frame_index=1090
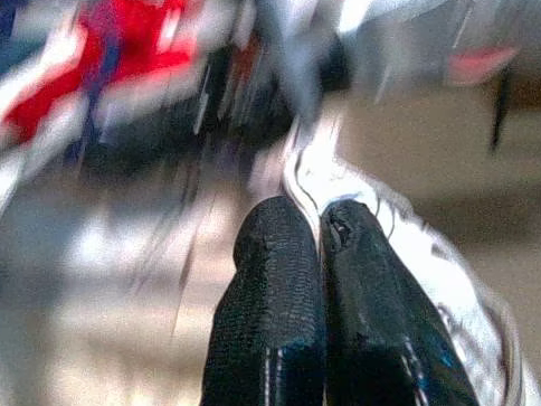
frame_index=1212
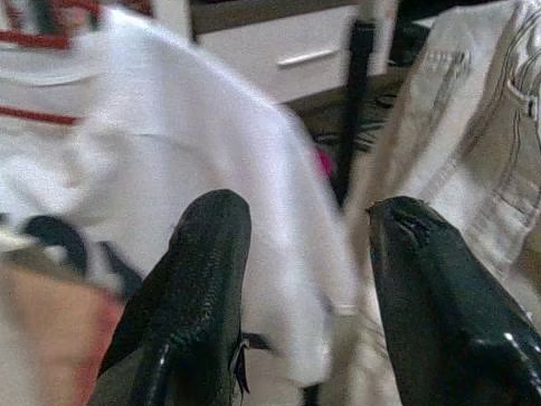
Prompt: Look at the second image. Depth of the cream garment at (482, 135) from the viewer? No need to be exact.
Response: Approximately 30 cm.

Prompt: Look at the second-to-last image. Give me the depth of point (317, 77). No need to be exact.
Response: Approximately 21 cm.

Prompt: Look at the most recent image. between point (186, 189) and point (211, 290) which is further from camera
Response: Point (186, 189).

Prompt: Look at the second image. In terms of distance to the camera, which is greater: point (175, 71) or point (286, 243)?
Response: Point (286, 243).

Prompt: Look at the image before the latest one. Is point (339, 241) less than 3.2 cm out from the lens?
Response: No.

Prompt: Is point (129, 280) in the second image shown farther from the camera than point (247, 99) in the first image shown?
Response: Yes.

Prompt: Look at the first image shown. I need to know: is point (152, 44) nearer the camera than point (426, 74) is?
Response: No.

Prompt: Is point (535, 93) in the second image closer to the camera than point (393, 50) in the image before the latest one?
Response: No.

